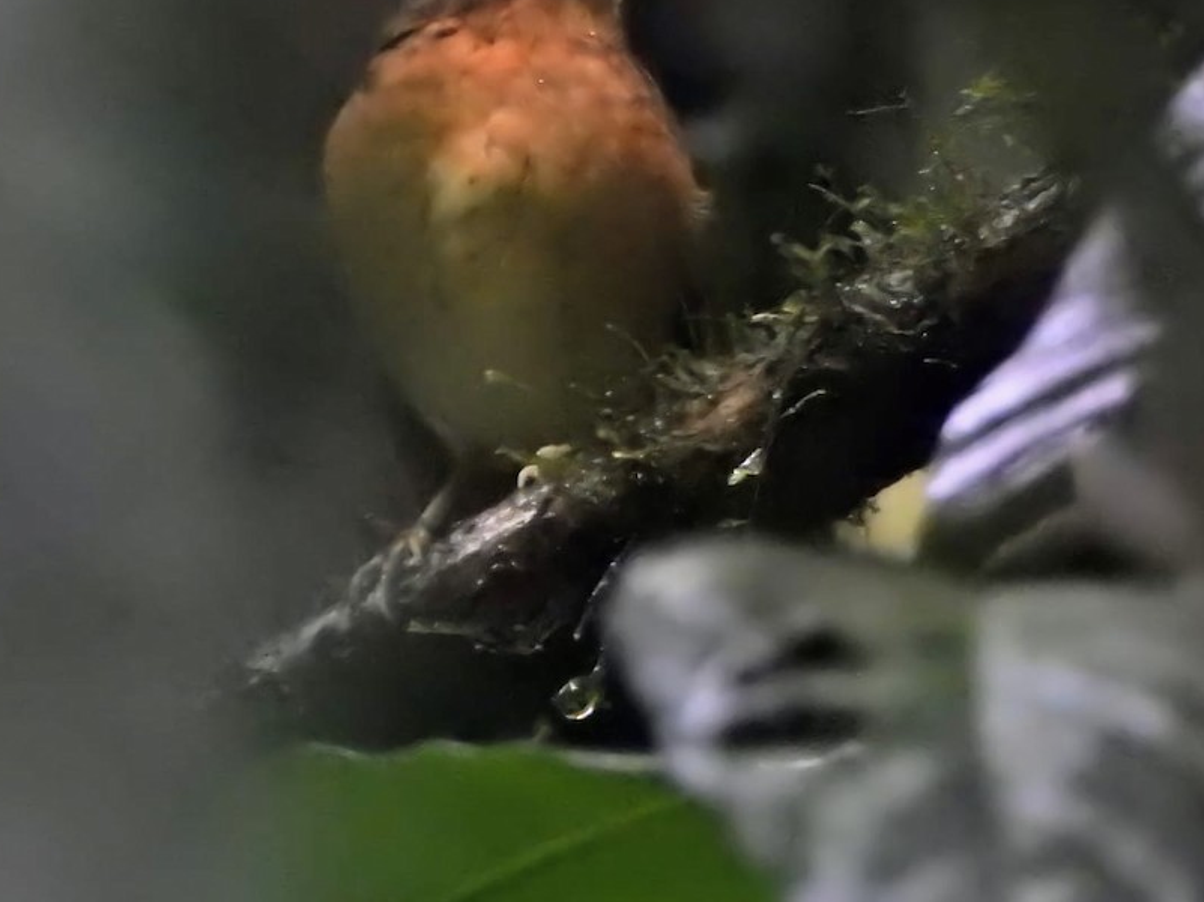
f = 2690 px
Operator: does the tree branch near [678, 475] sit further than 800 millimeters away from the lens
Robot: Nope
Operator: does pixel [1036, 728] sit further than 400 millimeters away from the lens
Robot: Nope
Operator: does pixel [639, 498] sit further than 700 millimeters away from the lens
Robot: Nope
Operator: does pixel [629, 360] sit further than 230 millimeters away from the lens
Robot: Yep
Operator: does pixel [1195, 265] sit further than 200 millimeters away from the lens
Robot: Yep
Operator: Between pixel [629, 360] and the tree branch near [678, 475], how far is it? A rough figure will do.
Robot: 4 centimeters
